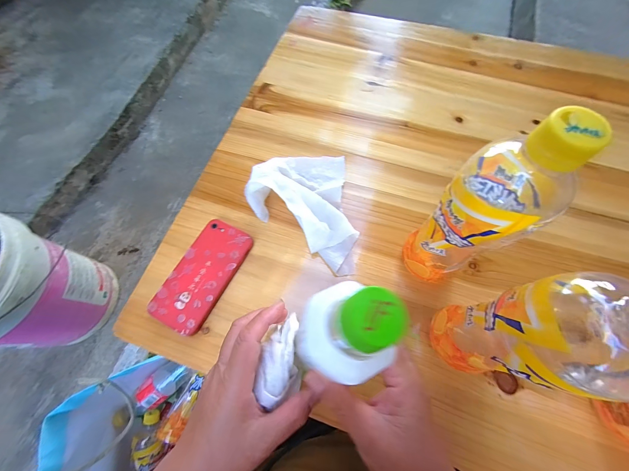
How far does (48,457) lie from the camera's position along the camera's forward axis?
0.449 m

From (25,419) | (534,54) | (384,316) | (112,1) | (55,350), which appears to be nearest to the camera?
(384,316)

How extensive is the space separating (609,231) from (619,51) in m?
1.249

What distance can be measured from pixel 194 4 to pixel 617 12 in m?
1.838

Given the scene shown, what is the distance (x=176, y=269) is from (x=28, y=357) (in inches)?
34.37

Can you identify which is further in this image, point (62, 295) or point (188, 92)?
point (188, 92)

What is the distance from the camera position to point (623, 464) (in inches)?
10.08

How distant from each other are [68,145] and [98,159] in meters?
0.110

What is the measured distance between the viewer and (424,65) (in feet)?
1.543

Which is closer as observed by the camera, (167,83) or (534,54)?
(534,54)

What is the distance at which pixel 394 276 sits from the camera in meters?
0.330

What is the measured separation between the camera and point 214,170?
0.392m

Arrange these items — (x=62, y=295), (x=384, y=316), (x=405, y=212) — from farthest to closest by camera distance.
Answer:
(x=62, y=295), (x=405, y=212), (x=384, y=316)

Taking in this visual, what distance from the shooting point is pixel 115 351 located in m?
0.785

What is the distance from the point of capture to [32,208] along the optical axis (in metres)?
0.857

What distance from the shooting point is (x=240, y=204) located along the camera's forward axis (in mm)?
376

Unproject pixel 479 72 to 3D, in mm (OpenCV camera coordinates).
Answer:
(287, -284, 461)

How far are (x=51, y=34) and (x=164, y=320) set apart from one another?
163.0 centimetres

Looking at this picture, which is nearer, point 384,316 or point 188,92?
point 384,316

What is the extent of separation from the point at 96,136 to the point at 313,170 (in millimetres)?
1066

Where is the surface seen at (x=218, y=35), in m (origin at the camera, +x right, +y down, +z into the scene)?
(-0.487, -1.018, 1.348)

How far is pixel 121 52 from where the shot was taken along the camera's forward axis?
1149 mm

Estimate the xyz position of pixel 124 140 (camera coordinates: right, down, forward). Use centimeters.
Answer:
(-75.6, -37.9, 105.3)
